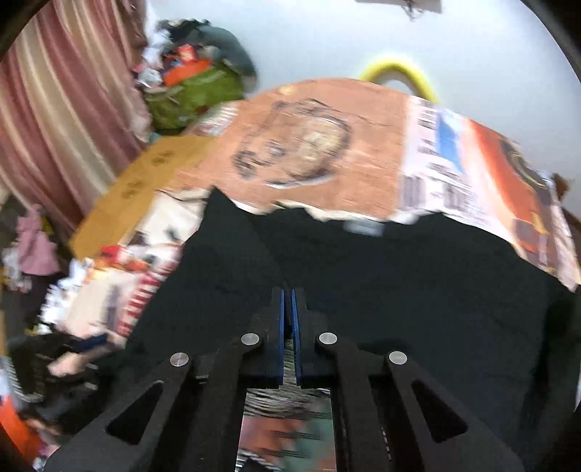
The camera sees the spot at pixel (187, 302) at a depth of 6.8 inches.
Looking at the spot at pixel (178, 381) and the spot at pixel (121, 359), the camera sits closer to the spot at pixel (178, 381).
In camera coordinates, the spot at pixel (169, 326) has a depth of 6.4 inches.
From where the picture was taken, the spot at pixel (413, 75) is about 29.2 inches away.
The distance from the camera to the spot at pixel (191, 308) is 6.6 inches.
The estimated depth of the spot at pixel (321, 141) from the camera is 13.8 inches.
